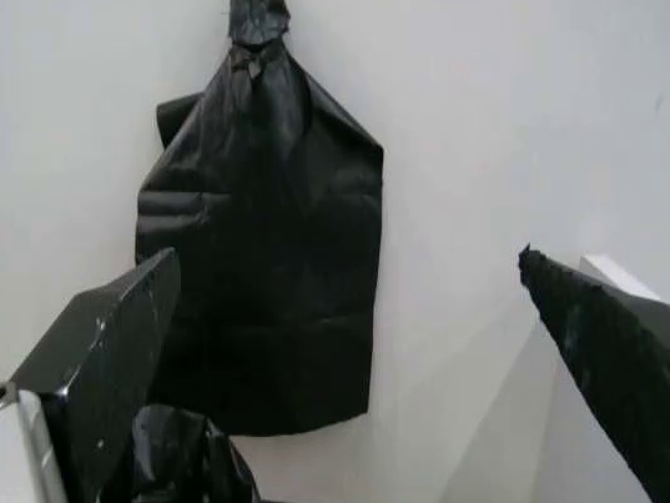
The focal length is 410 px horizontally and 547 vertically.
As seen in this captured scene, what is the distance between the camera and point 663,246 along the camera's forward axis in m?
0.53

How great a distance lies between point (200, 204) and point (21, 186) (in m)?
0.28

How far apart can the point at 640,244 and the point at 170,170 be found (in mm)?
583

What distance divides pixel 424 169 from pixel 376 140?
0.237 feet

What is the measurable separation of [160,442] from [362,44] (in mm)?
404

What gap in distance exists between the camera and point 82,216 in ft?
1.75

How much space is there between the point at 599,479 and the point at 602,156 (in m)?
0.28

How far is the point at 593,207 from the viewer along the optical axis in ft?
1.69

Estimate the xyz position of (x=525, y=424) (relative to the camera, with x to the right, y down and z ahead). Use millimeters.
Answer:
(275, 188, 600)

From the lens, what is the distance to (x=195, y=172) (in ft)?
1.53

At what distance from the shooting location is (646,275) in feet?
1.76

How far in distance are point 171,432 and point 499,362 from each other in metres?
0.43

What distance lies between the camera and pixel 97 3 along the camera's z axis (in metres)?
0.46

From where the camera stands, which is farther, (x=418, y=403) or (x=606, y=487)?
(x=418, y=403)

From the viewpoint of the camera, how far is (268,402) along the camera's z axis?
0.52m

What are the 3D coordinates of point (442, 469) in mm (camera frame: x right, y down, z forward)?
(162, 250, 626)

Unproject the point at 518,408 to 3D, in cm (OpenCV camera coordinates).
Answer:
(26.1, 16.8, 59.3)

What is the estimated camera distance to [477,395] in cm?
58.9

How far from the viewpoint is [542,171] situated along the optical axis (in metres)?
0.51
